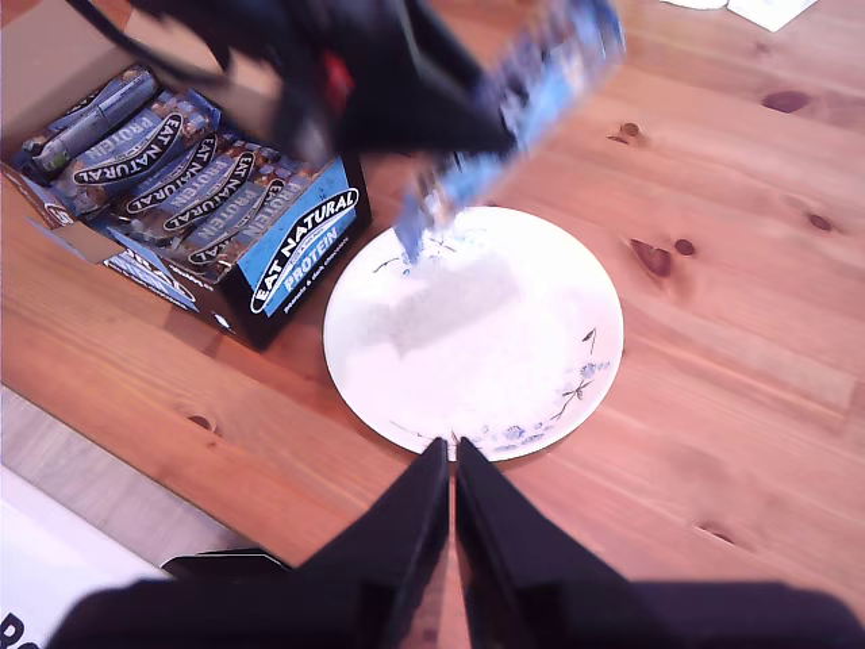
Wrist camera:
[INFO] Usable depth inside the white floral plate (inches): 1 in
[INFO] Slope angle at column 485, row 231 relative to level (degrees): 53 degrees
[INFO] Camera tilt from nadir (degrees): 31 degrees
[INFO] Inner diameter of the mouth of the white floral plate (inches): 7 in
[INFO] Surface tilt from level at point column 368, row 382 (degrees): 36 degrees
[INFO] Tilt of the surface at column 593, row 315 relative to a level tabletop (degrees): 45 degrees
